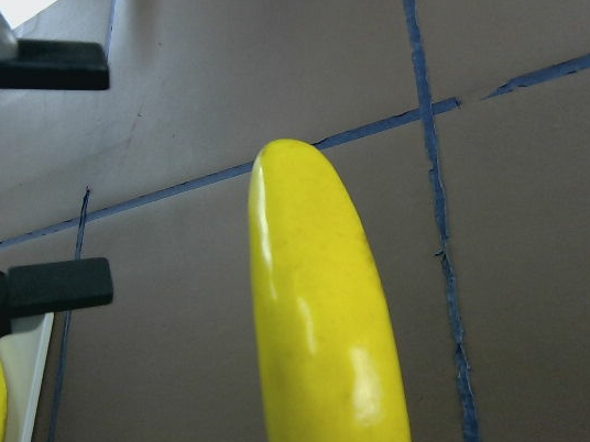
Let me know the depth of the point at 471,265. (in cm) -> 33.5 cm
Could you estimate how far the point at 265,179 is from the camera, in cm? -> 15.6 cm
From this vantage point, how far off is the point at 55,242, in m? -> 0.592 m
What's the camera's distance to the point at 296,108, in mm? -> 456 mm
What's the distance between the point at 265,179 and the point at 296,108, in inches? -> 12.3 in
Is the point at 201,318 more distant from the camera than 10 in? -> yes
